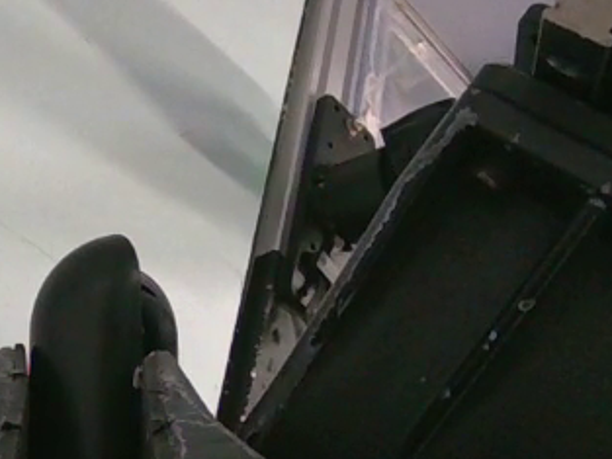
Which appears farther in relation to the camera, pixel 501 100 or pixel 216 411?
pixel 216 411

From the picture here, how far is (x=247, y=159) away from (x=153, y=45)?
10.7cm

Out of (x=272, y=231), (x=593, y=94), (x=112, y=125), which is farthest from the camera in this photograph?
(x=272, y=231)

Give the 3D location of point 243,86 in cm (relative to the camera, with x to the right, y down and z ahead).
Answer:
(-5.0, -10.7, 64.5)

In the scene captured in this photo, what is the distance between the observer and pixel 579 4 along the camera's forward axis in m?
0.12

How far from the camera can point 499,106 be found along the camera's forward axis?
0.421 feet

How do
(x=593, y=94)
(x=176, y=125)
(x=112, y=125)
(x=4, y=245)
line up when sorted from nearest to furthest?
(x=593, y=94), (x=4, y=245), (x=112, y=125), (x=176, y=125)

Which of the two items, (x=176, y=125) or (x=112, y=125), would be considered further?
(x=176, y=125)

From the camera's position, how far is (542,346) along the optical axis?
0.13 meters

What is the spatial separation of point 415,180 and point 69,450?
6.7cm

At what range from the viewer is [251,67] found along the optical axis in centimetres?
65.9

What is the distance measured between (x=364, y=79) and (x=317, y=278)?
9.26 inches

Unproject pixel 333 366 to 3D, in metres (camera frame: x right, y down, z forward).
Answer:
(0.004, 0.022, 0.139)

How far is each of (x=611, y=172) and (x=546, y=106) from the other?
0.01 metres

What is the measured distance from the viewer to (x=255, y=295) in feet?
1.93

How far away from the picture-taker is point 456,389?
13.2 centimetres

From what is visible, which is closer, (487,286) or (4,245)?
(487,286)

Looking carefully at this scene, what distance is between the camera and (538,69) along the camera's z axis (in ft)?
0.42

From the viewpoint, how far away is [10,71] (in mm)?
466

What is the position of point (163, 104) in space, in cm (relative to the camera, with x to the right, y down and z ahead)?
(-9.7, -8.4, 56.5)

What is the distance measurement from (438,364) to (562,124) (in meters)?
0.04

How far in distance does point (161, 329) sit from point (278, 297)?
44.8 centimetres

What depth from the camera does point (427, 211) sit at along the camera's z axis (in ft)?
0.45
